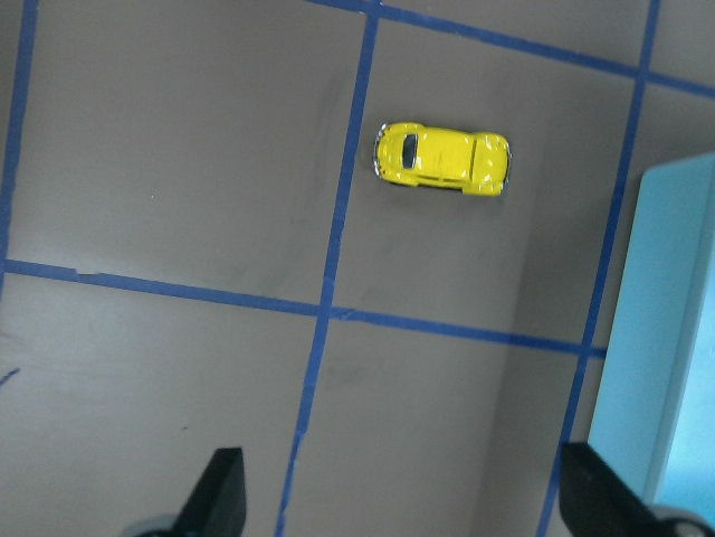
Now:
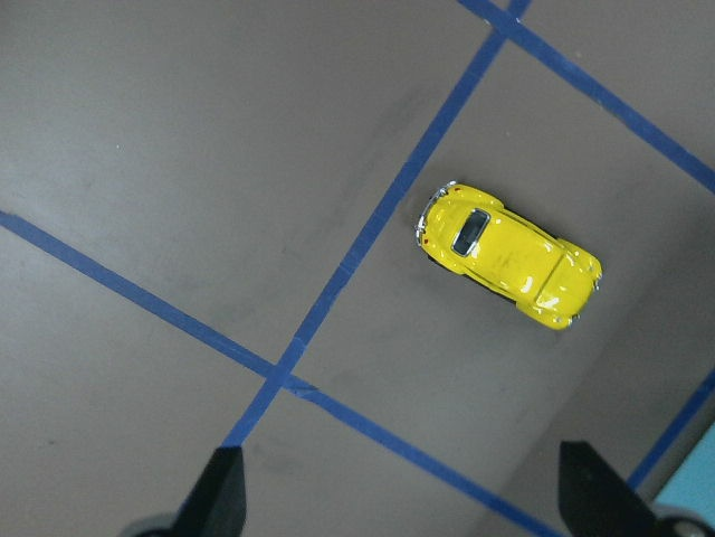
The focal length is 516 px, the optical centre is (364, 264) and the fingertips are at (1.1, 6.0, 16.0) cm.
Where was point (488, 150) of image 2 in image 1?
[398, 94]
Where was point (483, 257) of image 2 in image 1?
[424, 165]
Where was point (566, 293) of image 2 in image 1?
[491, 166]
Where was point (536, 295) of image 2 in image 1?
[470, 176]
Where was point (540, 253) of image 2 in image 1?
[459, 145]
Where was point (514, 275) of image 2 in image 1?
[450, 167]
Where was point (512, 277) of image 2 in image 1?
[449, 169]
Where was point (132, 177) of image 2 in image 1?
[169, 213]
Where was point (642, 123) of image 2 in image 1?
[491, 35]
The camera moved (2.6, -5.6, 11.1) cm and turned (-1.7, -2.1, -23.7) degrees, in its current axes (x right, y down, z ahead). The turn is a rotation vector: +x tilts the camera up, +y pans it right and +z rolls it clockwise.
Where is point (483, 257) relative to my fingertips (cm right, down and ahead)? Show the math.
Match in image 1: (424, 165)
Lens distortion: small
With the camera's turn undone = (424, 165) rotated by (1.7, 2.1, 23.7) degrees = (481, 186)
Shift in y = 186 - 257 = -71 px
Pixels from centre = 186 - 264 = -78 px
Depth = (focal length · move down - pixels from centre · move ahead) / shift = (516 · (-5.6) - (-78) · 11.1) / (-71) = (-2889.6 - (-865.8)) / (-71) = -2023.8 / (-71) = 28.5 cm
Right of the camera = (x - centre x) · depth / focal length = (483 - 364) · 28.5 / 516 = 6.6 cm
Down from the camera = (y - centre y) · depth / focal length = (257 - 264) · 28.5 / 516 = -0.4 cm
From the fingertips = (right, down, depth) - fingertips = (6.6, -0.4, 28.5) - (1.1, 6.0, 16.0) = (5.5, -6.4, 12.5) cm
Between the fingers? no
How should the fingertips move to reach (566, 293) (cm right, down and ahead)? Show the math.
Match in image 1: (491, 166)
Lens distortion: small
With the camera's turn undone = (491, 166) rotated by (1.7, 2.1, 23.7) degrees = (544, 214)
Shift in y = 214 - 293 = -79 px
Pixels from centre = 214 - 264 = -50 px
Depth = (focal length · move down - pixels from centre · move ahead) / shift = (516 · (-5.6) - (-50) · 11.1) / (-79) = (-2889.6 - (-555)) / (-79) = -2334.6 / (-79) = 29.6 cm
Right of the camera = (x - centre x) · depth / focal length = (566 - 364) · 29.6 / 516 = 11.6 cm
Down from the camera = (y - centre y) · depth / focal length = (293 - 264) · 29.6 / 516 = 1.7 cm
From the fingertips = (right, down, depth) - fingertips = (11.6, 1.7, 29.6) - (1.1, 6.0, 16.0) = (10.5, -4.3, 13.6) cm
Between the fingers? no
